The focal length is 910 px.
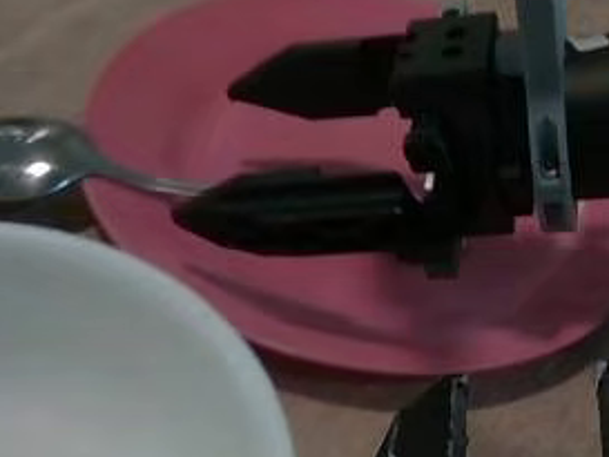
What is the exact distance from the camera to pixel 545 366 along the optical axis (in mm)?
294

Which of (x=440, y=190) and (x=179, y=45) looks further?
(x=179, y=45)

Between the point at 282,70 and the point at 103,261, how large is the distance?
0.345ft

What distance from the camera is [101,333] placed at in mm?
243

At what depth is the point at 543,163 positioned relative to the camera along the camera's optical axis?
0.249 meters

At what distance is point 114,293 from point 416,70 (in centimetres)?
10.1

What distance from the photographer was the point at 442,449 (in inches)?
3.34

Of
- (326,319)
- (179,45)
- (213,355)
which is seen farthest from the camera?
(179,45)

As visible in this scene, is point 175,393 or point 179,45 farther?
point 179,45

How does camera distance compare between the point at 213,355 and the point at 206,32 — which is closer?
the point at 213,355

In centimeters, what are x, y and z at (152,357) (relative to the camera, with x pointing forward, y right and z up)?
(23.8, -3.8, -3.3)

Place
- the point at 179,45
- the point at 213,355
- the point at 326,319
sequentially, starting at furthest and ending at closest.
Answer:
the point at 179,45 > the point at 326,319 > the point at 213,355

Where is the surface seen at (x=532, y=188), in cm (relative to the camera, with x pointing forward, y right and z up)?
(25.5, 6.5, 1.2)

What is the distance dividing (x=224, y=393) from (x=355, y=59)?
0.413 ft

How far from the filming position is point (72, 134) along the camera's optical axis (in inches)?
12.83

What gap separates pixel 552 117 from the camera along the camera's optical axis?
0.243 metres

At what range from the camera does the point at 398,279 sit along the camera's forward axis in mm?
307

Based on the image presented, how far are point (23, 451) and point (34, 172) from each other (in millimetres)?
106

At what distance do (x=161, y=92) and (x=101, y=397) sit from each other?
5.84 inches

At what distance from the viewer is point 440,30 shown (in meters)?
0.268

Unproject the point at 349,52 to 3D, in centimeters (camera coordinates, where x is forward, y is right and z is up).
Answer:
(30.1, 1.5, 5.8)

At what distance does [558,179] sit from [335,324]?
8.5 centimetres

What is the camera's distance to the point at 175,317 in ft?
0.774
